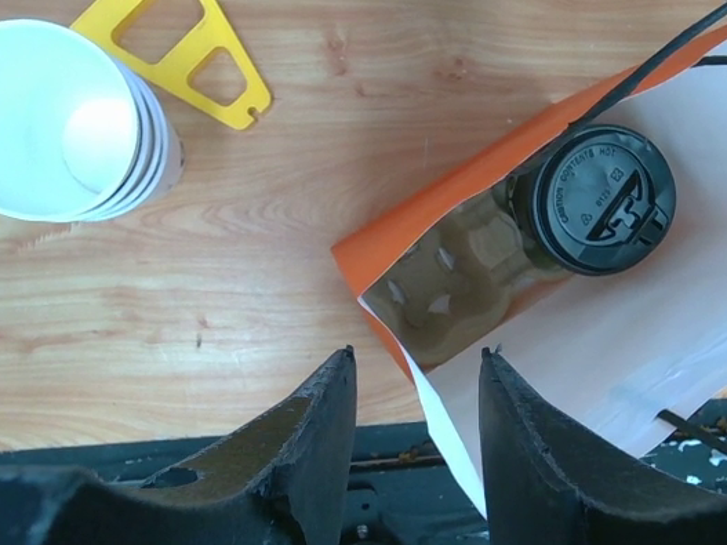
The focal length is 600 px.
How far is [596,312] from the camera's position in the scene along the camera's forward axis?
0.342 meters

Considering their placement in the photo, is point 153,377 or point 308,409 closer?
point 308,409

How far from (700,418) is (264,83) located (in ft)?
1.524

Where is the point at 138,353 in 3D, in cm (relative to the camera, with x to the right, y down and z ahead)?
(-16.5, 6.1, 45.7)

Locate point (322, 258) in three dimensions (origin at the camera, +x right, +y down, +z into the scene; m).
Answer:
(-0.030, -0.010, 0.460)

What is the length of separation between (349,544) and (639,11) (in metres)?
0.483

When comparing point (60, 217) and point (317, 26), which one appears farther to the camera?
point (317, 26)

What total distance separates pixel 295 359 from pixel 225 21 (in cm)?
24.6

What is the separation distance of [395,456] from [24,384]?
0.934ft

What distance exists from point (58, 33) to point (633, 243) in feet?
1.020

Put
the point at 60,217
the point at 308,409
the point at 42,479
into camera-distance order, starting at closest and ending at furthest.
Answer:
the point at 42,479 < the point at 308,409 < the point at 60,217

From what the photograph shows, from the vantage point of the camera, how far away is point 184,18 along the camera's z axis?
436 mm

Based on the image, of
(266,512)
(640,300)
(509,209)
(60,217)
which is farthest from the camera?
(509,209)

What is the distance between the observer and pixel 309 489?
0.265ft

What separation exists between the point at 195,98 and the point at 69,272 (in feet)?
0.505

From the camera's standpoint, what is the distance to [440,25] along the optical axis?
45.0 centimetres

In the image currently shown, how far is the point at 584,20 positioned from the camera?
45.6 cm

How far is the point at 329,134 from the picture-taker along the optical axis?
0.452 m

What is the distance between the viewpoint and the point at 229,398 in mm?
464

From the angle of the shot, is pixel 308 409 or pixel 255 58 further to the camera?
pixel 255 58

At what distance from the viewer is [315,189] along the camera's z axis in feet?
1.492

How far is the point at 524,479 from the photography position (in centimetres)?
8.1

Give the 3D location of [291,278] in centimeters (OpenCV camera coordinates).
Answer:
(-5.3, 0.4, 45.9)
